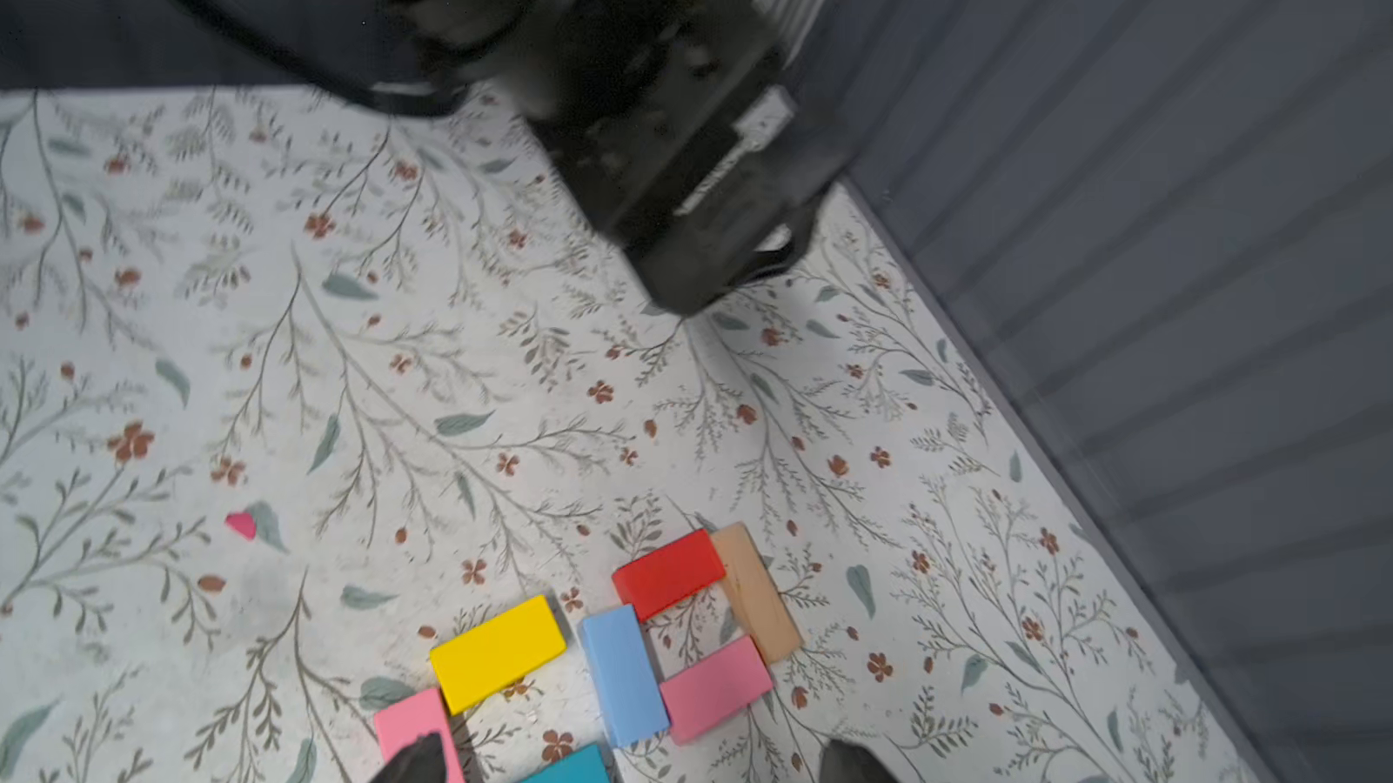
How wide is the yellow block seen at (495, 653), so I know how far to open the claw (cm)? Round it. 3 centimetres
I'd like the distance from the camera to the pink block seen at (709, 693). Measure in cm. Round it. 31 centimetres
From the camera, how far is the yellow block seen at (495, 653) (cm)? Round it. 29 centimetres
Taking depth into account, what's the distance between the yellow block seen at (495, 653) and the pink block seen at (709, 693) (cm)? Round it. 11 centimetres
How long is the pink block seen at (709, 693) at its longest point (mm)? 60 millimetres
